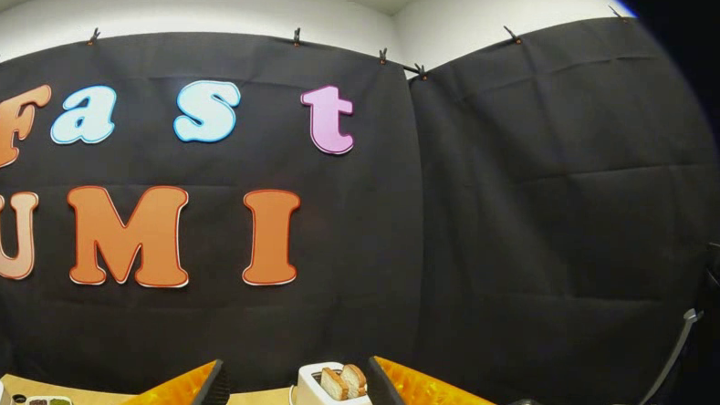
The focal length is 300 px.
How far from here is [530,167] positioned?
2.609ft

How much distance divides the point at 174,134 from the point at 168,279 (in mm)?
467

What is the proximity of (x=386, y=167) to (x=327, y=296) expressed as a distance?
53.9 cm

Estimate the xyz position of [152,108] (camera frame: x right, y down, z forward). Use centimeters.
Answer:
(-56.8, -33.7, 65.0)

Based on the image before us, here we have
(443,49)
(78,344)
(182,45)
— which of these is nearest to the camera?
(78,344)

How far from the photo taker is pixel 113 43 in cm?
57.7

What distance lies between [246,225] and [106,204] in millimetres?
414

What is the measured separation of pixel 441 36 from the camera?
1.397 m

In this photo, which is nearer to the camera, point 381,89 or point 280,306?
point 280,306

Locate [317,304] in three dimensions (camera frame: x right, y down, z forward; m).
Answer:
(-0.124, 0.355, 0.848)

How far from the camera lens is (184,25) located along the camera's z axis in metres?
0.817

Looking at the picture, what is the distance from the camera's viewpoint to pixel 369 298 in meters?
0.940

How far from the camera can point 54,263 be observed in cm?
45.4

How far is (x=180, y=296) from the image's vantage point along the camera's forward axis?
64.8 centimetres

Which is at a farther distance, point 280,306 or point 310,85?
point 310,85

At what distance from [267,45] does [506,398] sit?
1508mm

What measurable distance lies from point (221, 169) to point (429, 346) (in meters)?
0.961

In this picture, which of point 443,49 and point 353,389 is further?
point 443,49

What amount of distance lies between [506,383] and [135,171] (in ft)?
4.224

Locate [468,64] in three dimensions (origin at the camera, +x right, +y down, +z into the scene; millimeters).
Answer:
(478, -640, 1018)

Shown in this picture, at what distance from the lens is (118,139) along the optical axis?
593 mm

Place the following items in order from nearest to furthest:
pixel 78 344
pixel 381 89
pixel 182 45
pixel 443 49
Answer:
pixel 78 344 < pixel 182 45 < pixel 381 89 < pixel 443 49

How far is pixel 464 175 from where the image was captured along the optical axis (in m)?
0.996
